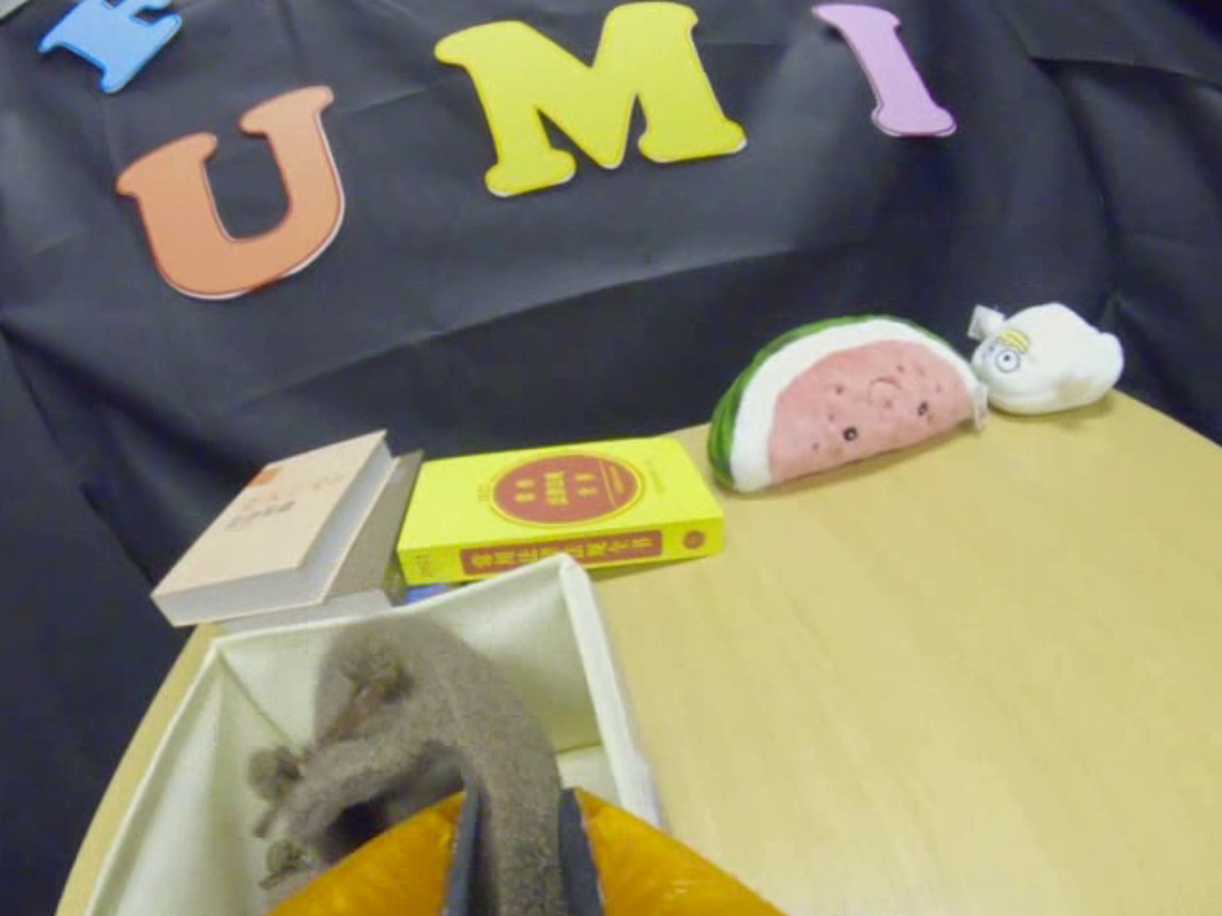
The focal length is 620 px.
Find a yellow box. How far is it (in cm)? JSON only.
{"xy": [603, 500], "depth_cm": 53.3}
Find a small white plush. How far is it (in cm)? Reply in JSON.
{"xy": [1045, 360], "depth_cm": 48.0}
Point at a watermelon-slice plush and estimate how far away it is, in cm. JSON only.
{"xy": [857, 385], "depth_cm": 51.1}
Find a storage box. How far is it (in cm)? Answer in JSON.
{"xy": [551, 637], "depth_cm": 26.9}
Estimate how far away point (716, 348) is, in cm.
79.8
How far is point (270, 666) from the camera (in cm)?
28.8
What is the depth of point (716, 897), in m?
0.088
